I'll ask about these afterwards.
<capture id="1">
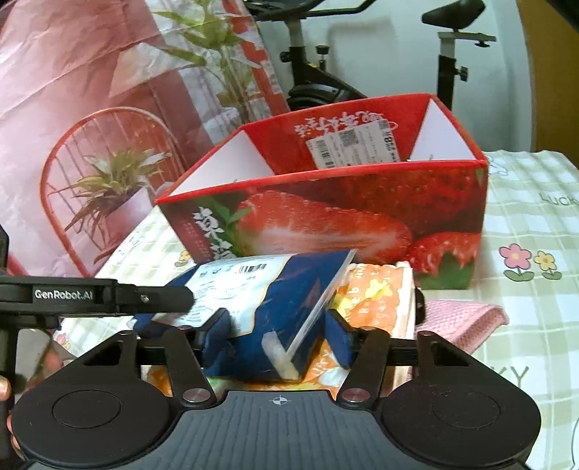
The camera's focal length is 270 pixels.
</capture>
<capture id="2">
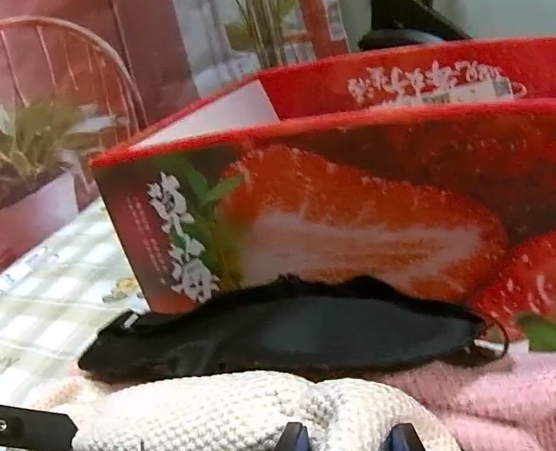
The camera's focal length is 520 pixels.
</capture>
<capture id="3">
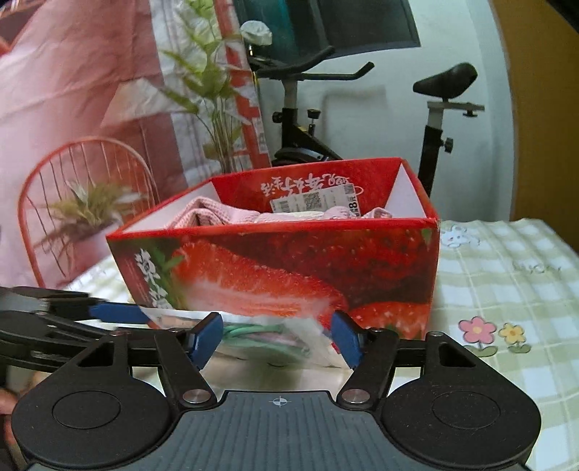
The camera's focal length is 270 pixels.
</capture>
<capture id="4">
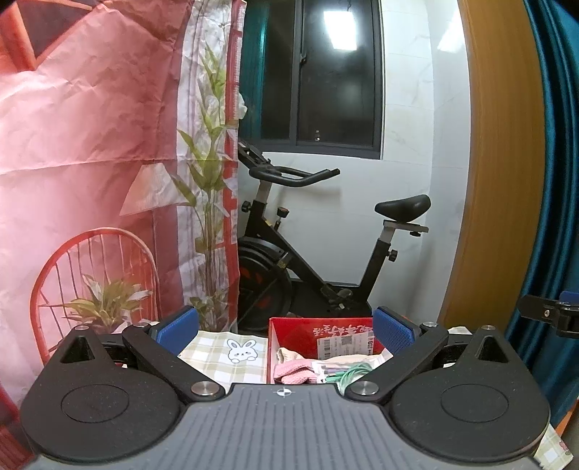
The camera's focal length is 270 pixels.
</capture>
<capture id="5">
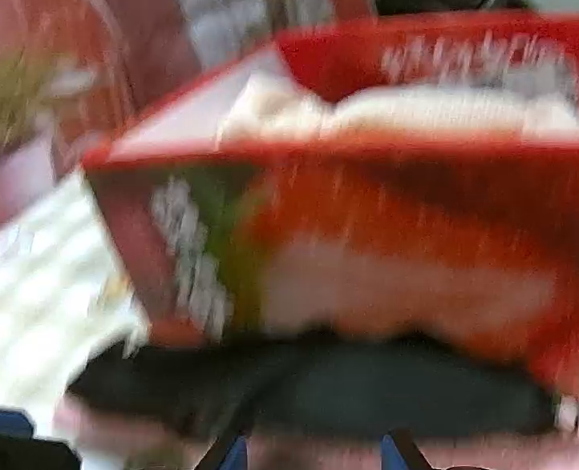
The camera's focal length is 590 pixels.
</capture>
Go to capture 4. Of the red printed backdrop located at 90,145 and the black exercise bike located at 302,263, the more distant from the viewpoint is the black exercise bike.
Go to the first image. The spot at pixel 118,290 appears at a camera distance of 0.137m.
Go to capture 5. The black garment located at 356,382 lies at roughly 0.224m from the camera.
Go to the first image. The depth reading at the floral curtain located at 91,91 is 0.459m.
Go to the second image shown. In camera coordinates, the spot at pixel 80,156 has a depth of 0.756m.
